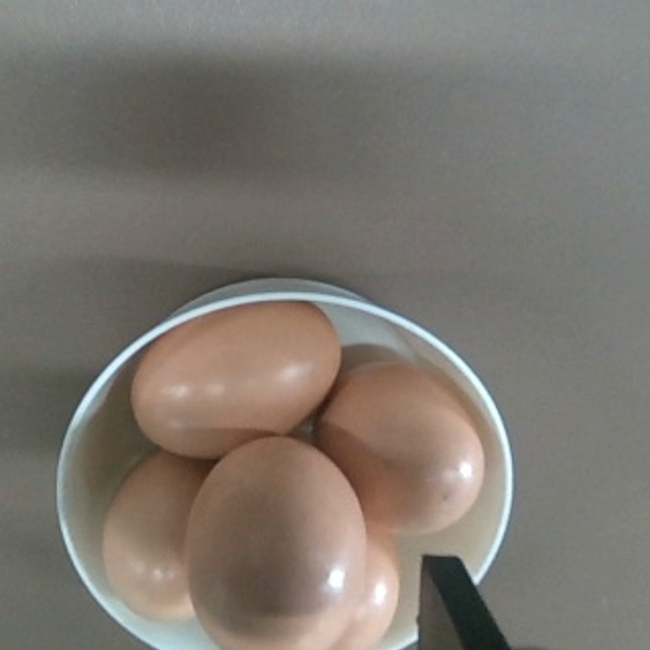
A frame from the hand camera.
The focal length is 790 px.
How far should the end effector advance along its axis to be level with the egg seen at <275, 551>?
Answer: 1.1 cm
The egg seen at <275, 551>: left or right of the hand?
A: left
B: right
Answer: B
